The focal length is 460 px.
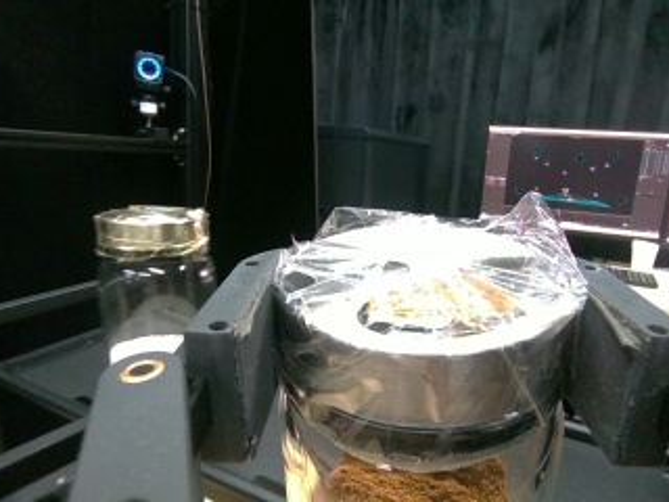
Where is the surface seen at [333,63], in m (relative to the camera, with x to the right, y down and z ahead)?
(0.000, -0.964, 2.343)

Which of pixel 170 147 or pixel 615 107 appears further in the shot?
pixel 615 107

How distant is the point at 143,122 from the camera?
129.6 cm

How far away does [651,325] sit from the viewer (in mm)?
66

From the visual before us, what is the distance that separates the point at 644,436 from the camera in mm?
68

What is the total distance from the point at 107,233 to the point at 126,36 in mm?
1284

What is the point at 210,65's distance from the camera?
1.391 meters

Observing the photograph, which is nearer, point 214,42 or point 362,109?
point 214,42

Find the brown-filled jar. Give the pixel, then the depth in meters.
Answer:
(425, 417), 0.069 meters

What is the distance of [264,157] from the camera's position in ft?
4.513

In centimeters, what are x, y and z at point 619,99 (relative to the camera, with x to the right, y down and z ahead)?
(114.6, -61.0, 171.7)

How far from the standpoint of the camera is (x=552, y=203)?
5.649 feet

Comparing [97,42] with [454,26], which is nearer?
[97,42]

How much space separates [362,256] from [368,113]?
7.589ft

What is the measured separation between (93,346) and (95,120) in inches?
43.62

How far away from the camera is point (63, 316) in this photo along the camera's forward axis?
1210mm

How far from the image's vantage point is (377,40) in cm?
221.4

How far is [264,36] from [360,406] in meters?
1.401
